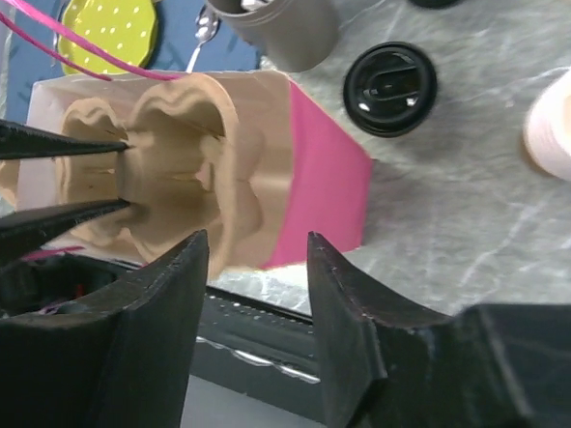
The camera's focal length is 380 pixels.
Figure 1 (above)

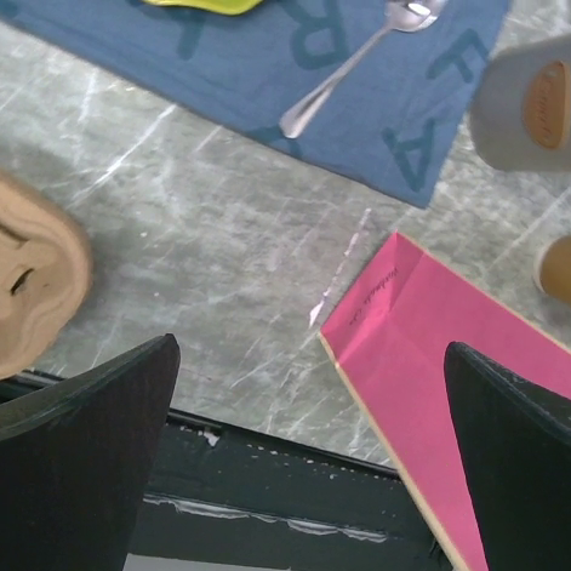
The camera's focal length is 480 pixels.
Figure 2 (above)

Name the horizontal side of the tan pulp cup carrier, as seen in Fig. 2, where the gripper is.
right

